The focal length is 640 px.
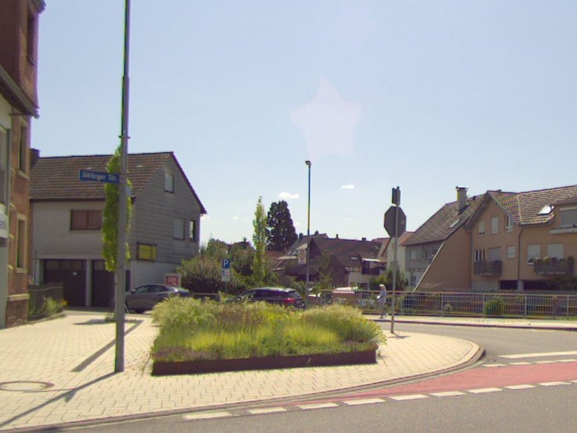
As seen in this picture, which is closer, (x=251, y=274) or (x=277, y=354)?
(x=277, y=354)

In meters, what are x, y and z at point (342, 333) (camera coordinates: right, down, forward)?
(1.09, 2.24, 12.68)

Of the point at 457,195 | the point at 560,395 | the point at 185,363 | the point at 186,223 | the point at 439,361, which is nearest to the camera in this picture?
the point at 560,395

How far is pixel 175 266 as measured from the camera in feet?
135

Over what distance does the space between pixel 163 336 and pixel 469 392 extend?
222 inches

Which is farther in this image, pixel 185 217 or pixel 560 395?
pixel 185 217

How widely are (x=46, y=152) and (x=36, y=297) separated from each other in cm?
2620

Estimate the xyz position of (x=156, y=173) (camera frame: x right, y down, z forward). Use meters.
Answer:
(-8.28, -2.52, 42.87)

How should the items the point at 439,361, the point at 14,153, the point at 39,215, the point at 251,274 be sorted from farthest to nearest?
1. the point at 39,215
2. the point at 251,274
3. the point at 14,153
4. the point at 439,361

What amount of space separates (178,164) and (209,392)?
3749 centimetres

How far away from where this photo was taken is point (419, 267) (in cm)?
6787

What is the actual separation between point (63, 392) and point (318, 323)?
5288mm

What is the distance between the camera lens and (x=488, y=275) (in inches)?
2255

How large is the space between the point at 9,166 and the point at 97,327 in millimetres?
5159

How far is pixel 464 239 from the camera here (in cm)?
6162

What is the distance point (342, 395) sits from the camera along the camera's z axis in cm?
827

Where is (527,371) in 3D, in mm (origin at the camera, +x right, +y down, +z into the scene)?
(4096, 2543, 10508)

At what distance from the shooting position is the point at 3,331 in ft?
54.2

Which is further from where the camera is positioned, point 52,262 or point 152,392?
point 52,262

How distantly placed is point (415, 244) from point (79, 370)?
6163 cm

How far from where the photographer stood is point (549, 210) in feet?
164

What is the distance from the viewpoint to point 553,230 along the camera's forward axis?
4968 centimetres

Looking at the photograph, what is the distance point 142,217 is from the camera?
135ft
